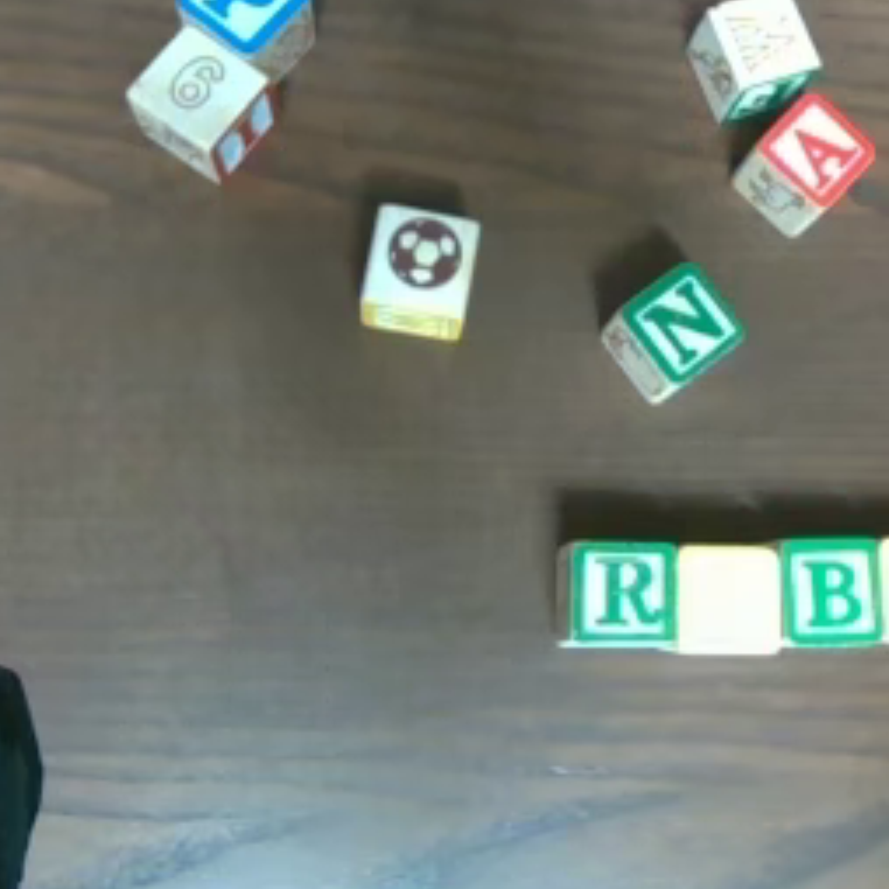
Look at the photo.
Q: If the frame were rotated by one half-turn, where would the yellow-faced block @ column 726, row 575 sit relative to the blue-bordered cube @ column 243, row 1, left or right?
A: left
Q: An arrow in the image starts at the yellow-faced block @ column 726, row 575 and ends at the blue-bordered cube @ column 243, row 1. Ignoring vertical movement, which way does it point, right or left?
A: left
